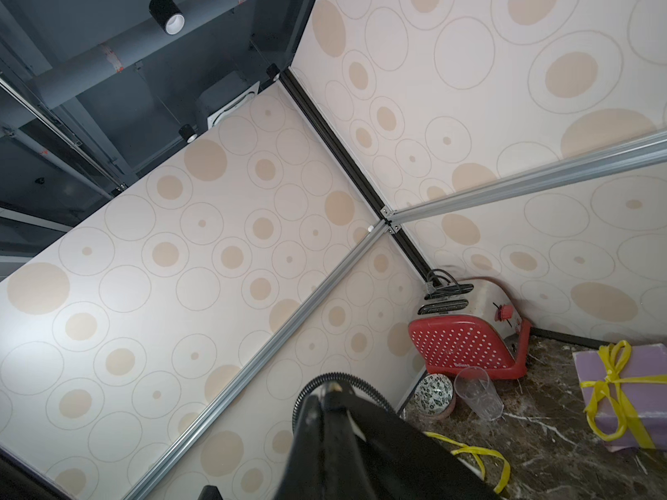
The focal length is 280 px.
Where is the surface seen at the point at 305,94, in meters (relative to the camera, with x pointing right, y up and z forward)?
(-0.084, 0.430, 0.825)

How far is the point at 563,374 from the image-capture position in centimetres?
65.5

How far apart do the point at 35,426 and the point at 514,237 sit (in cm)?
111.8

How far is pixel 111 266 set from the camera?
0.63m

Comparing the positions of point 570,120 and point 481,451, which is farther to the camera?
point 481,451

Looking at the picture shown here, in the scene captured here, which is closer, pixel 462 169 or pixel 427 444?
pixel 427 444

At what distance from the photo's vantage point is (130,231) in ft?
2.13

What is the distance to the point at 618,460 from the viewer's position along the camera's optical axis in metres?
0.50

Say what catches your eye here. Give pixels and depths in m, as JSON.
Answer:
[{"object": "lilac box", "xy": [652, 402], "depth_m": 0.467}]

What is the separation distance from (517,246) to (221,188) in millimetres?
750

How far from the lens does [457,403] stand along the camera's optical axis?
763 mm

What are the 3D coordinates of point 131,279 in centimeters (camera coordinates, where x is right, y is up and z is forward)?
(-48.0, -6.5, 64.8)

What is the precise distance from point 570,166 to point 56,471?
1.13 m

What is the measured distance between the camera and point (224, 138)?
74.7 centimetres

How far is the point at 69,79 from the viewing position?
1.71 m

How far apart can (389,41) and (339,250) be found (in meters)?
0.51

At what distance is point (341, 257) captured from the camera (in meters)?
0.88

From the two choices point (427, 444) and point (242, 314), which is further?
point (242, 314)
